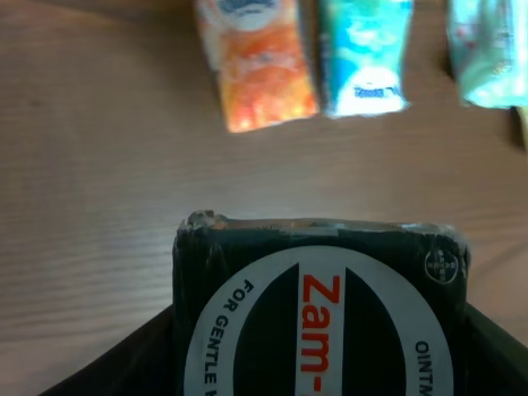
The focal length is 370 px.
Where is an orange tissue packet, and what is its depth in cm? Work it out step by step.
Pixel: (255, 58)
Edges: (211, 64), (303, 46)
Span in the image = √((303 − 211)² + (64 − 46)²) = 94 px
Actual span ≈ 5.0 cm
Depth = focal length × actual span / span in the image = 370 × 5.0 / 94 = 19.7 cm
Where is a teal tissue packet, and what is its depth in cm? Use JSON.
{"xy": [364, 50], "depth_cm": 20.7}
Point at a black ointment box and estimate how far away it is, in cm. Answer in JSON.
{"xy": [321, 311], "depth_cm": 7.3}
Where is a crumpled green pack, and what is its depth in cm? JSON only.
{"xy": [491, 45], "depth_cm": 22.1}
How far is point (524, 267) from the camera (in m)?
0.309
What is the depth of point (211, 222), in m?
0.077
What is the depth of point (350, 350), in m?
0.072
